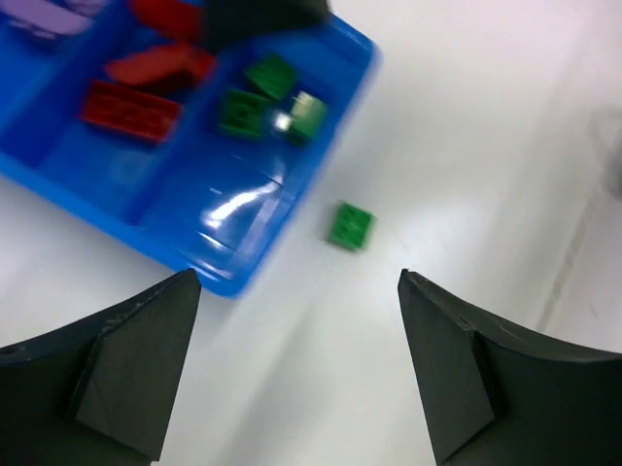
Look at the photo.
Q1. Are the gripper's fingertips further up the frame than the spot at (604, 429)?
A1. yep

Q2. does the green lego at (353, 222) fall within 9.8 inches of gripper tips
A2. yep

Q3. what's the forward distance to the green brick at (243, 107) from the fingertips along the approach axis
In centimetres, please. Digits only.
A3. 18.6

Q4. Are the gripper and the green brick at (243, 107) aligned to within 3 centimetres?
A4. nope

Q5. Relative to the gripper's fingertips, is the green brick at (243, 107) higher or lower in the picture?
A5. higher

